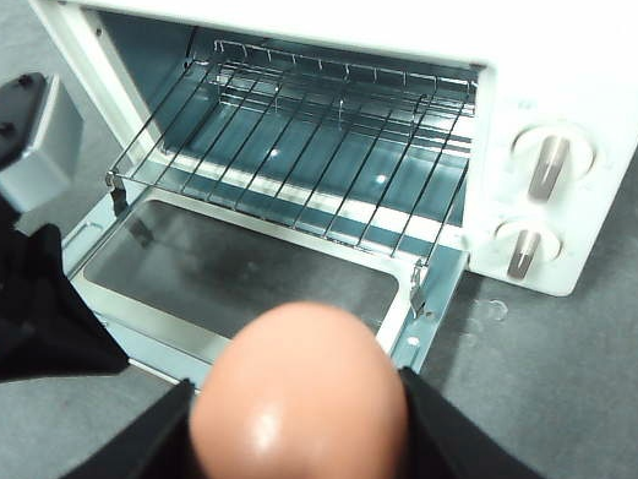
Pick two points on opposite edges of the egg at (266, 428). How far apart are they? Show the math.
True size ≈ 3.8 cm
Edge pixels: (189, 428), (407, 428)
Size in pixels = 407 - 189 = 218 px
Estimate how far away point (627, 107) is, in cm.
23.0
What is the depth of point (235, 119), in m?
0.503
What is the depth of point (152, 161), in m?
0.480
